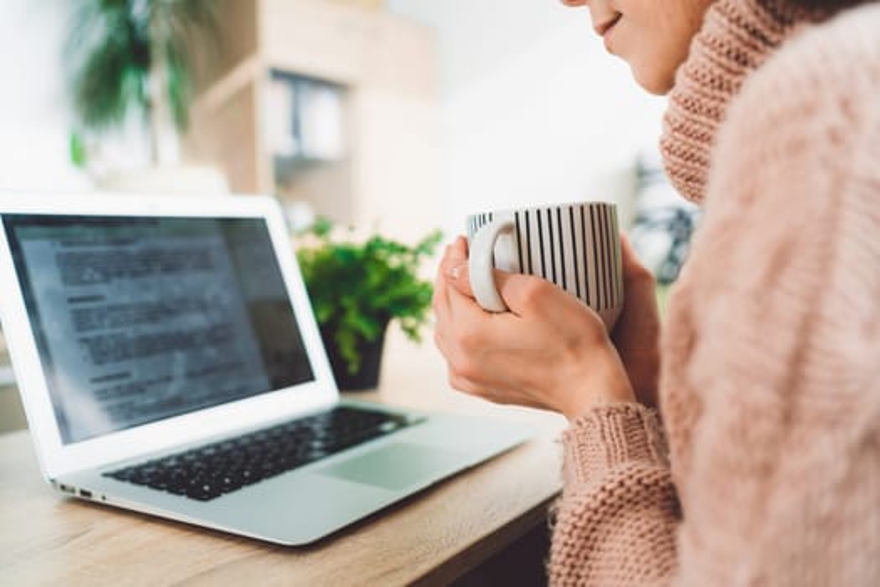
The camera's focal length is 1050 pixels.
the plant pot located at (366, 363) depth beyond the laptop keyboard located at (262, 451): 0.24 meters.
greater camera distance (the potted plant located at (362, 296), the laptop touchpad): The potted plant.
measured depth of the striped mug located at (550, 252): 0.60 meters.
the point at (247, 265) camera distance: 0.82 meters.
